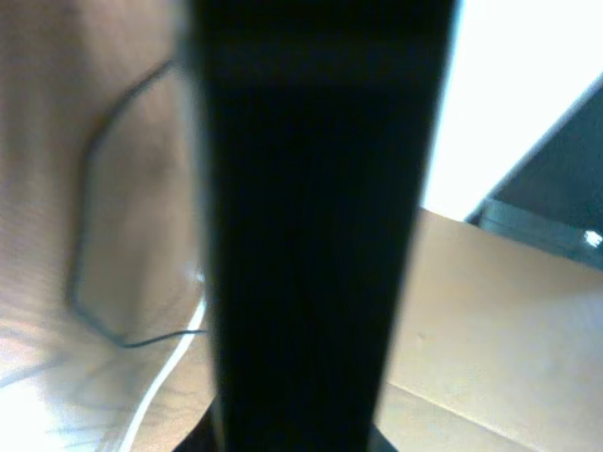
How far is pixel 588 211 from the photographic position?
3.010 ft

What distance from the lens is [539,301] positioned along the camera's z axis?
908 mm

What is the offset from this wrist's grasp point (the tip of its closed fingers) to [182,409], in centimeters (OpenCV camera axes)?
(-21.0, 29.7, 62.8)

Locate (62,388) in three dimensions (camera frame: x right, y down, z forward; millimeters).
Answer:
(-202, 137, 335)

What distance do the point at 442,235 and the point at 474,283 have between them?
5.05 inches

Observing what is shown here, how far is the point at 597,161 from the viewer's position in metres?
0.791

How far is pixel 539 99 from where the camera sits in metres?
0.579

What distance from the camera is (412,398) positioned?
2.827 feet

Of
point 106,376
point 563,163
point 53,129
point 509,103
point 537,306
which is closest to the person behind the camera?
point 53,129

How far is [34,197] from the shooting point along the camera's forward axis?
0.763 ft

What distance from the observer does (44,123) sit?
8.59 inches

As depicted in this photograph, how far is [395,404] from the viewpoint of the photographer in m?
0.860

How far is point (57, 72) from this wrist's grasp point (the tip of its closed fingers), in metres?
0.210

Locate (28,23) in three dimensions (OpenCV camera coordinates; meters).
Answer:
(-0.130, -0.097, 0.188)

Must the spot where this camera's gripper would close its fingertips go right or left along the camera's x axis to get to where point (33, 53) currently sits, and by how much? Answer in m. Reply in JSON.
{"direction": "left", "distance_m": 0.129}

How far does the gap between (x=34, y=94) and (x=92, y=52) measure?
44mm

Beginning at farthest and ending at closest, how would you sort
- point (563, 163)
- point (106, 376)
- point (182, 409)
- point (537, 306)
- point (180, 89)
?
1. point (537, 306)
2. point (563, 163)
3. point (182, 409)
4. point (106, 376)
5. point (180, 89)

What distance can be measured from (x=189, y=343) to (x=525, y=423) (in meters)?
0.695

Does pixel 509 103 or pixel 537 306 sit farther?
pixel 537 306

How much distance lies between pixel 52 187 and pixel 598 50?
1.913 feet

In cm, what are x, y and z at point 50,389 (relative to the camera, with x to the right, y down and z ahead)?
(-20.4, 13.3, 32.2)

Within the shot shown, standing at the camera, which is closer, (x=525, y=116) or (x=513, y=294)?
(x=525, y=116)

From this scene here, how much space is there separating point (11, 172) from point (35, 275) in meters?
0.078

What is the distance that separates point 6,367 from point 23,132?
0.163 metres

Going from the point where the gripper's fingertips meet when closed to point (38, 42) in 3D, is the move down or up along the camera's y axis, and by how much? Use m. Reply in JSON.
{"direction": "up", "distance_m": 0.125}

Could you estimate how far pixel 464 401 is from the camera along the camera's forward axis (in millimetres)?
852

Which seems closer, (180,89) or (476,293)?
(180,89)
